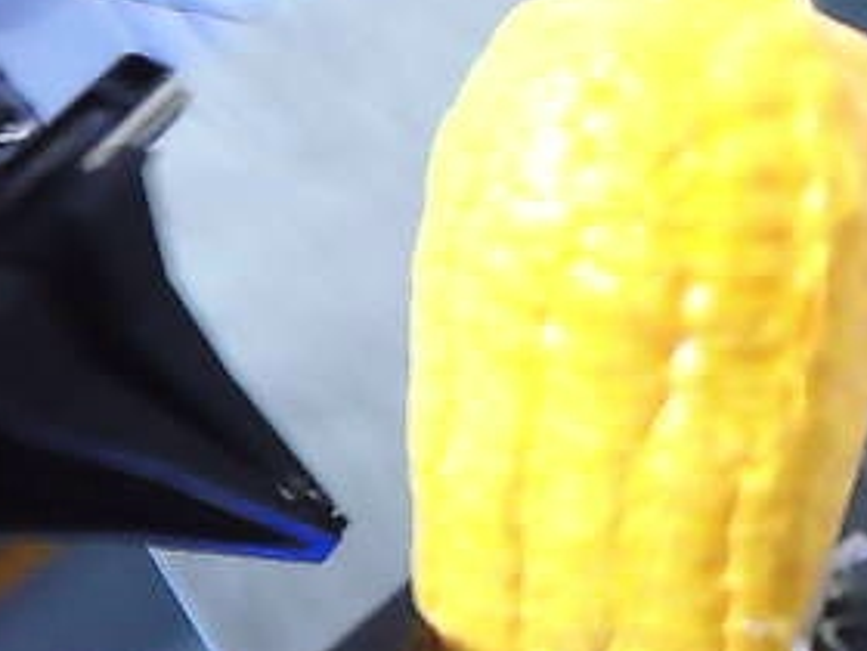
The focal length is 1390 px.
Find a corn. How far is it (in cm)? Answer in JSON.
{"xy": [651, 444], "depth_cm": 10.0}
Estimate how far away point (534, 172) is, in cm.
9.7
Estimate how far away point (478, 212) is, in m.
0.100
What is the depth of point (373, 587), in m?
0.513
